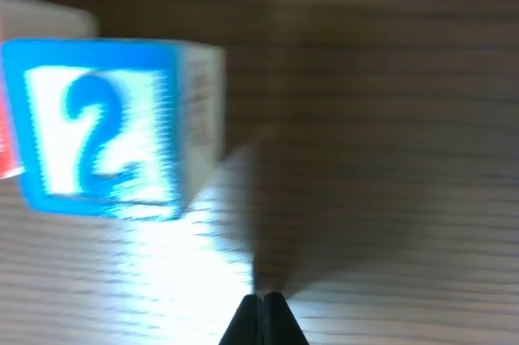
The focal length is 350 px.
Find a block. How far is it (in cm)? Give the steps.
Pixel: (115, 100)
Opposite edges: (110, 216), (113, 39)
Size in pixels = √((113 - 110)² + (216 - 39)²) = 177 px
Physical size ≈ 2.9 cm
Distance from the camera = focal length × physical size / size in pixels = 350 × 2.9 / 177 = 5.7 cm
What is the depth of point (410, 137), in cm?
8.1
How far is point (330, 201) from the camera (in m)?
0.089
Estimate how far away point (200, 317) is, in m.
0.106
